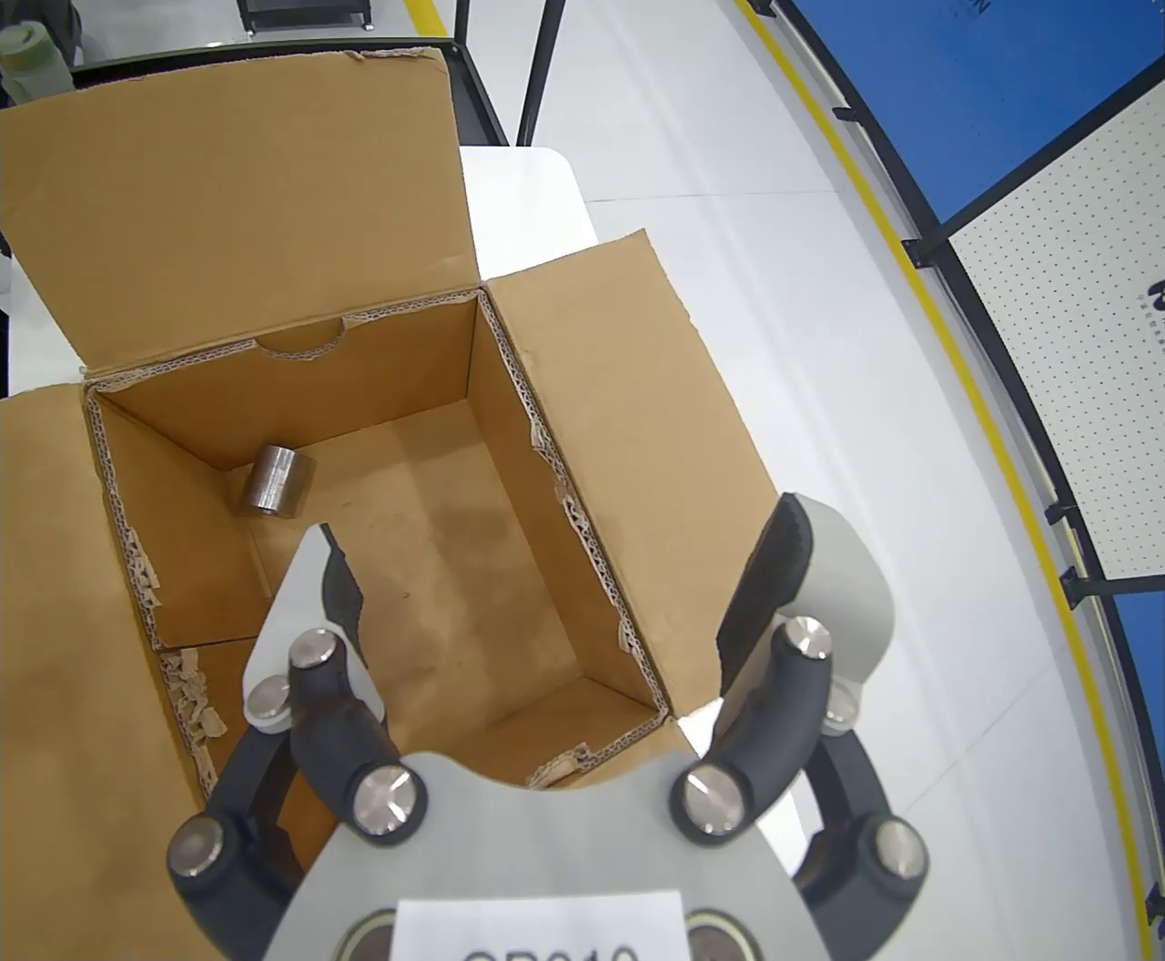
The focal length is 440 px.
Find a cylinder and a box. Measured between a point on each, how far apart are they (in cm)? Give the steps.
Cylinder: at (275, 480), depth ~ 34.2 cm
Box: at (237, 200), depth ~ 20.7 cm
Gap across the image ~ 15.6 cm
Depth gap = 34.2 - 20.7 = 13.5 cm
Distance = sqrt(gap across the image**2 + depth gap**2) = sqrt(15.6**2 + 13.5**2) = 20.6 cm
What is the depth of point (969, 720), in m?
1.297
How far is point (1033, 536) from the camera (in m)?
1.594
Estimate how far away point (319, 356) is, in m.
0.274
